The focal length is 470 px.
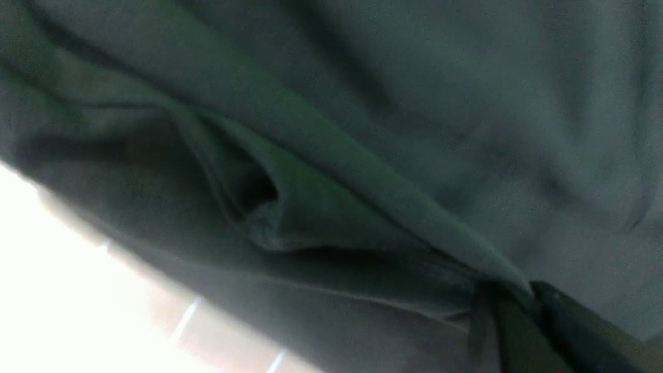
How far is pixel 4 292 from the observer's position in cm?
19.6
